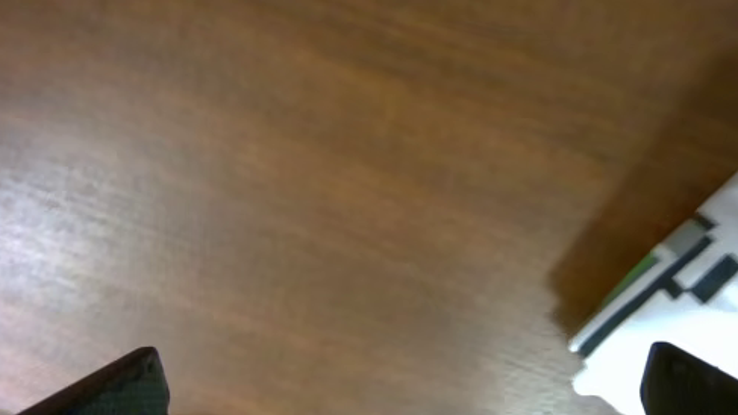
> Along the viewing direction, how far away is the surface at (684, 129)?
Around 24.2cm
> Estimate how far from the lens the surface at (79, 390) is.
Around 7.9cm
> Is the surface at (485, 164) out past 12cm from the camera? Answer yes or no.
Yes
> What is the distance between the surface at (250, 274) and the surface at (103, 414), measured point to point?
Around 21.6cm
